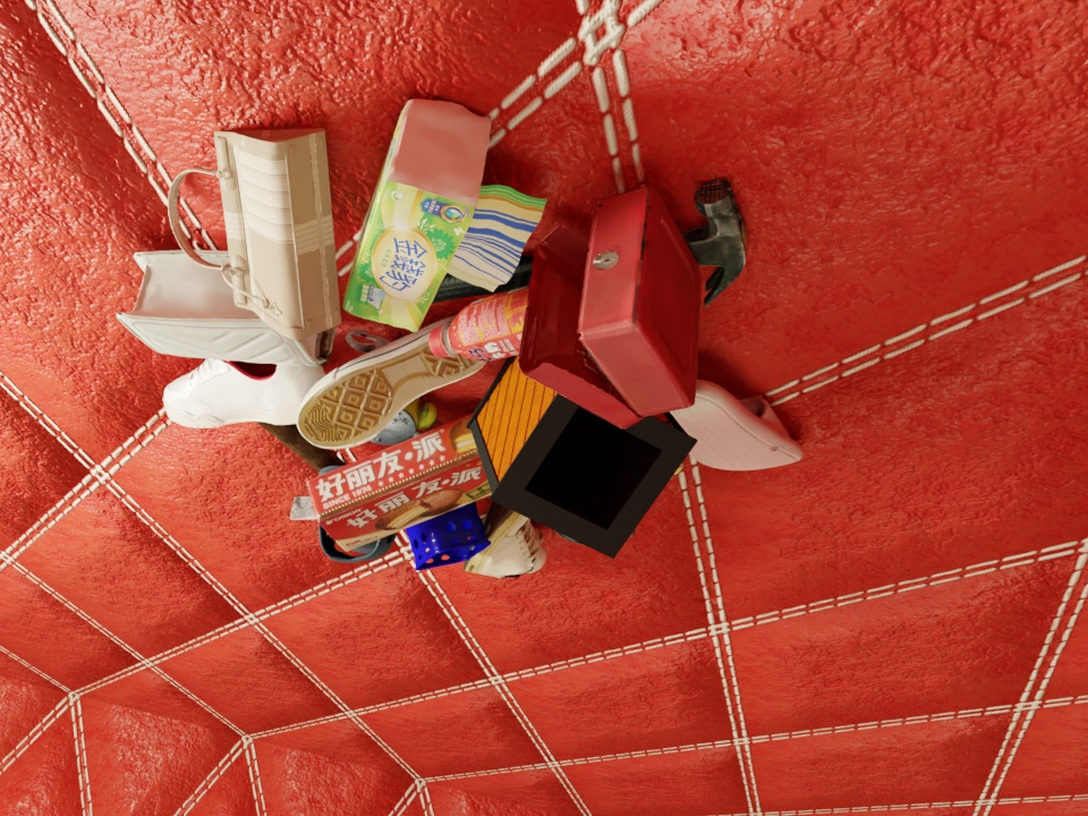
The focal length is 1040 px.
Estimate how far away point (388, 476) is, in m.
1.22
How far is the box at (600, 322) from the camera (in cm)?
86.6
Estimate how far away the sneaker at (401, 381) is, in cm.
113.3
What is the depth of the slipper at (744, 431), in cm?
111.9
